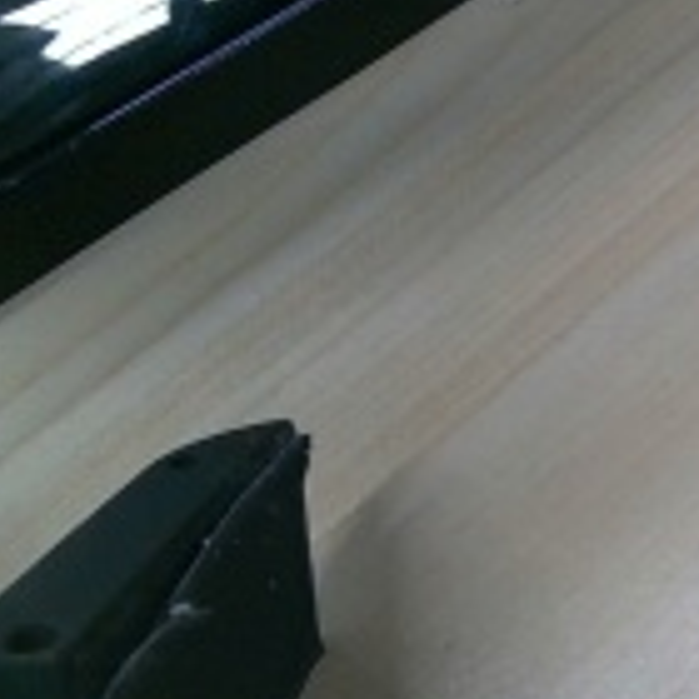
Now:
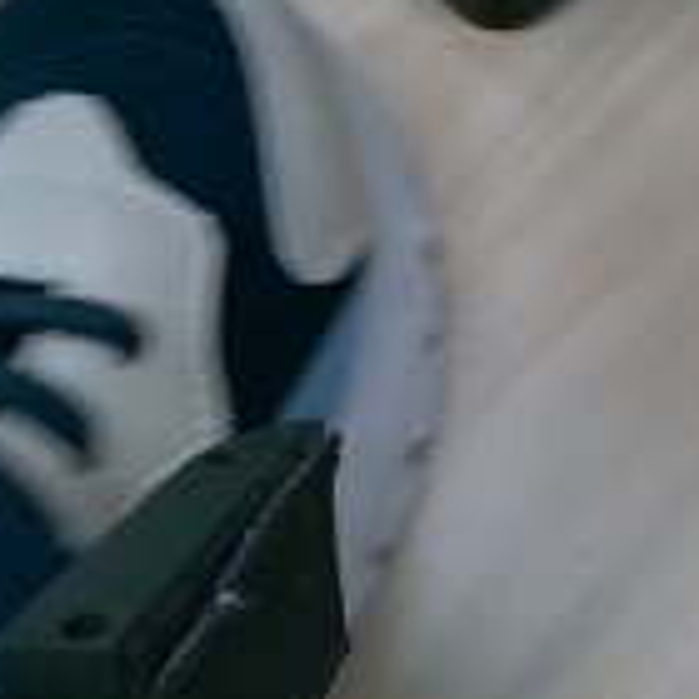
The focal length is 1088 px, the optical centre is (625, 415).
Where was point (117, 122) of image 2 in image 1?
out of view
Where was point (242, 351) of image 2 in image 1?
out of view
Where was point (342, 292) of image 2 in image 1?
out of view
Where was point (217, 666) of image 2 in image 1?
on the gripper
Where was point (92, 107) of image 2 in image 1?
out of view
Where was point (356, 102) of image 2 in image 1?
out of view
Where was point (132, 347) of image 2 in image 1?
out of view
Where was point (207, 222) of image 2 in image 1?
out of view
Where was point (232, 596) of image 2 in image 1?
on the gripper
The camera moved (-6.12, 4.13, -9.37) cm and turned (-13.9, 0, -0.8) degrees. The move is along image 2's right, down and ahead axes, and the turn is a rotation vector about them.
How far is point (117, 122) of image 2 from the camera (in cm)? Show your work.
Match in image 1: out of view, so can't triangulate
Estimated depth ≈ 14.9 cm
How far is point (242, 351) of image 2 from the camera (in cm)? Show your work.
Match in image 1: out of view, so can't triangulate
Estimated depth ≈ 14.0 cm
